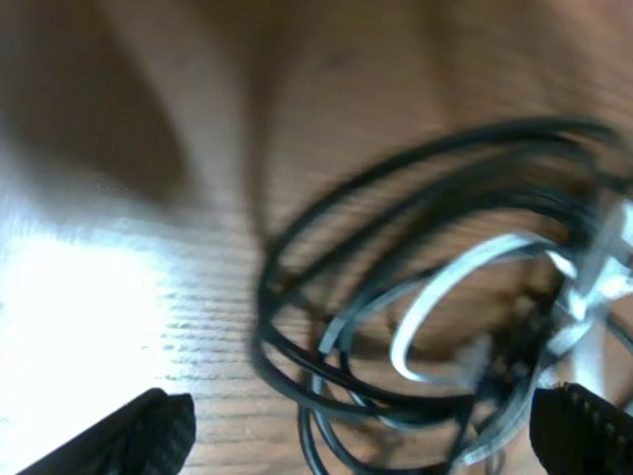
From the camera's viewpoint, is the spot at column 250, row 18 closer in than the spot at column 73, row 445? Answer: No
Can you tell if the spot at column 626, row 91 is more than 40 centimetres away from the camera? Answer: No
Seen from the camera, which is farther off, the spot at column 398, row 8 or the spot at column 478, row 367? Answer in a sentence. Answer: Of the two, the spot at column 398, row 8 and the spot at column 478, row 367, the farther is the spot at column 478, row 367.
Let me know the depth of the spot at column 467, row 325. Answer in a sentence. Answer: The spot at column 467, row 325 sits 18.7 centimetres from the camera.
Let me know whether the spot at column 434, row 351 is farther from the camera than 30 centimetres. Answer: No
